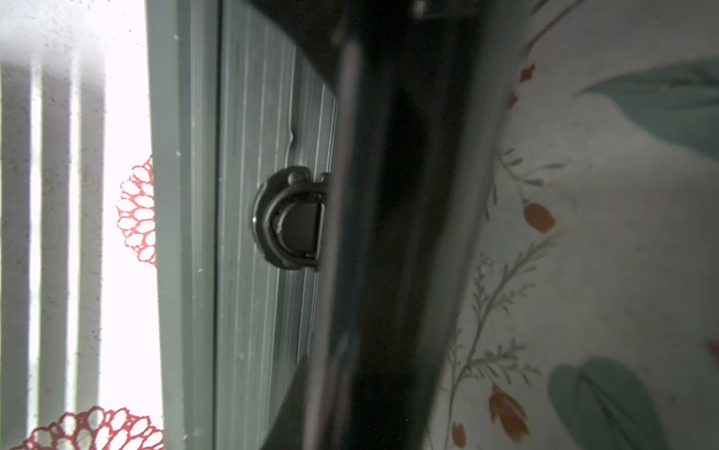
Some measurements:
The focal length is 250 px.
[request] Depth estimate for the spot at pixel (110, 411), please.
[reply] The depth is 33.9 cm.
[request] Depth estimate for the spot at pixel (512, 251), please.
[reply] The depth is 7.1 cm.
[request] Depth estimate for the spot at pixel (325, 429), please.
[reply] The depth is 5.3 cm.
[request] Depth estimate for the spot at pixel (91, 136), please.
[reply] The depth is 31.7 cm.
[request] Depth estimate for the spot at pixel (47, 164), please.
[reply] The depth is 30.4 cm.
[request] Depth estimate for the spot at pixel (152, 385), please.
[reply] The depth is 35.3 cm.
